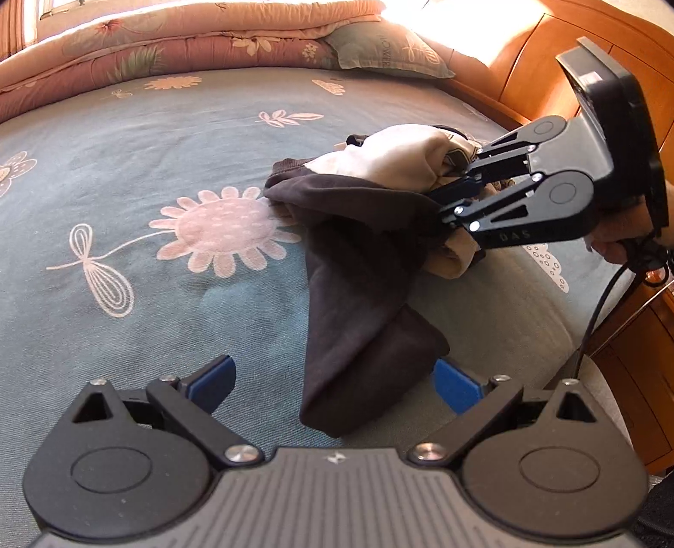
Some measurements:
The point at x=332, y=55 or the point at x=401, y=239, which one's closer?
a: the point at x=401, y=239
b: the point at x=332, y=55
a
The point at x=366, y=392 or the point at x=284, y=239, which one's closer?
a: the point at x=366, y=392
b: the point at x=284, y=239
a
The point at x=287, y=182 or the point at x=389, y=45, which one's closer?
a: the point at x=389, y=45
b: the point at x=287, y=182
b
please estimate depth for the point at x=199, y=304
a: 231 mm
b: 456 mm
c: 164 mm
d: 325 mm
a
In three-dimensional space, how far apart are the point at x=401, y=239 and the point at x=366, y=392?
a: 59 mm
b: 127 mm
b
